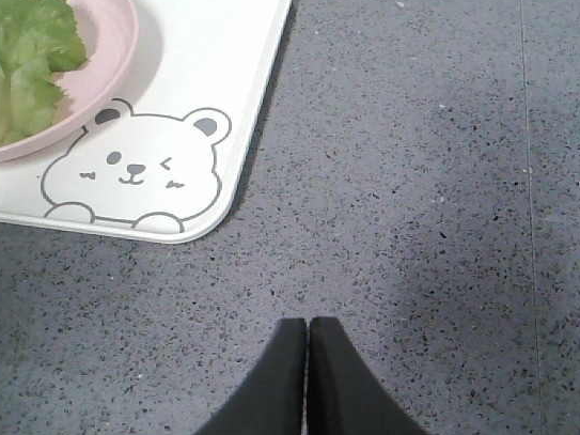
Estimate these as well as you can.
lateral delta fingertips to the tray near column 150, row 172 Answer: 9.9 centimetres left
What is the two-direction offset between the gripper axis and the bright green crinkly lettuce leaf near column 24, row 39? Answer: 19.9 centimetres left and 5.9 centimetres up
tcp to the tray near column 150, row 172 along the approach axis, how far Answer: Roughly 22.6 centimetres
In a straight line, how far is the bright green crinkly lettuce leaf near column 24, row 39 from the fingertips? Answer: Roughly 36.5 centimetres
